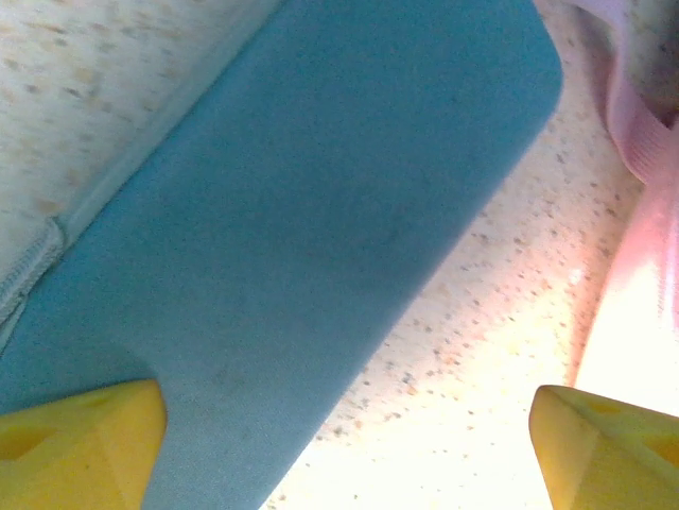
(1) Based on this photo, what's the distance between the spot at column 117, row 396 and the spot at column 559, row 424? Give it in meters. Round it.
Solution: The spot at column 117, row 396 and the spot at column 559, row 424 sit about 0.09 meters from each other.
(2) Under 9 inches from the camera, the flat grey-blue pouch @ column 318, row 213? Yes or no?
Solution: yes
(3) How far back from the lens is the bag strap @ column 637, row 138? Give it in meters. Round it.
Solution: From the lens, the bag strap @ column 637, row 138 is about 0.17 meters away.
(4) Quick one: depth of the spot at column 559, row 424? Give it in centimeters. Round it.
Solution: The distance from the camera to the spot at column 559, row 424 is 8 centimeters.
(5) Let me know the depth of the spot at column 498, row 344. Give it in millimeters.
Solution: Along the camera's viewing axis, the spot at column 498, row 344 is 174 millimeters out.
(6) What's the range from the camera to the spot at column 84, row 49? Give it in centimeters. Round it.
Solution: Relative to the camera, the spot at column 84, row 49 sits at a depth of 10 centimeters.
